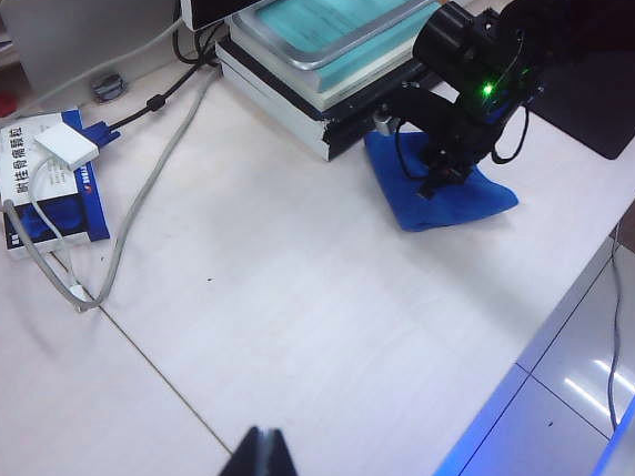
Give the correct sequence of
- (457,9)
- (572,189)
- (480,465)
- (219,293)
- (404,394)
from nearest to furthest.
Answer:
(457,9) → (404,394) → (219,293) → (572,189) → (480,465)

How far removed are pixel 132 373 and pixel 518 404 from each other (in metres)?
1.162

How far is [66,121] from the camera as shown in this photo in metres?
0.611

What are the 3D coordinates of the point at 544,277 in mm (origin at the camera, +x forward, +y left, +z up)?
(604, -270, -47)

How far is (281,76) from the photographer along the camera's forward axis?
2.130 feet

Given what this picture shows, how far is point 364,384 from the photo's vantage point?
0.506 meters

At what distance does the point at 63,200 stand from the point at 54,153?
0.058m

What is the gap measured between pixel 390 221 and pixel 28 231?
0.404m

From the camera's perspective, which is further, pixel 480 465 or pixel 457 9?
pixel 480 465

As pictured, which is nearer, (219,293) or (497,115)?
(497,115)

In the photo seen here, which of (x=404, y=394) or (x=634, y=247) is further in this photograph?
(x=634, y=247)

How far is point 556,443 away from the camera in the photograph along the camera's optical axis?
4.283ft

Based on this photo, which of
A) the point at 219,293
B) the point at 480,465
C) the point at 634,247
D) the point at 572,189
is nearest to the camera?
the point at 219,293

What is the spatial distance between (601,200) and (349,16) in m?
0.421

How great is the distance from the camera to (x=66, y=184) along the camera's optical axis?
1.854 ft

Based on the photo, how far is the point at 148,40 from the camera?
666 mm

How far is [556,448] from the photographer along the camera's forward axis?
129.8 cm

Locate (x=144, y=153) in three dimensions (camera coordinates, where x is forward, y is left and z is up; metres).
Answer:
(0.634, 0.217, 0.106)

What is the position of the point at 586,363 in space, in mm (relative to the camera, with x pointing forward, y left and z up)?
(1439, -759, -354)

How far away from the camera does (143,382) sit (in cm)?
48.0

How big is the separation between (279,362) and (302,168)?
262 millimetres

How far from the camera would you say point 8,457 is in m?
0.431

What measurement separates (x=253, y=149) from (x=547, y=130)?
0.438 meters
